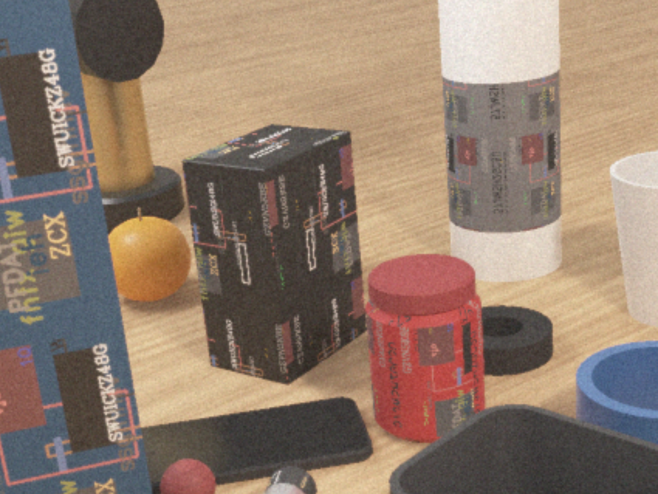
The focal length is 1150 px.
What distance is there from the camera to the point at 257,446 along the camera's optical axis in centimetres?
66.3

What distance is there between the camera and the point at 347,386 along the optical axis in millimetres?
743

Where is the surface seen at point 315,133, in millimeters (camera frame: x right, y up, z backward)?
(-9, 76, -771)

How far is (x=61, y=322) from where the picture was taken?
19.79 inches

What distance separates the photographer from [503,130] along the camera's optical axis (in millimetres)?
844

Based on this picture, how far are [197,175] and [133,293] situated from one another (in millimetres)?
187

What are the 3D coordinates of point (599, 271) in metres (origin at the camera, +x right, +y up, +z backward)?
(0.210, -0.019, -0.888)

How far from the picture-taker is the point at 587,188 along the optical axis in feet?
3.557

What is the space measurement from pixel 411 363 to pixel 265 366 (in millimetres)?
145

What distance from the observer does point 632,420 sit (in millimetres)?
581

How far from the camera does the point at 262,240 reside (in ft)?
2.364

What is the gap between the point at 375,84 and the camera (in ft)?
5.226

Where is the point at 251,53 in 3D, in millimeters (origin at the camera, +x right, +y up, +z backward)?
(-127, 317, -1898)

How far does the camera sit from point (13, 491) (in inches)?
20.51
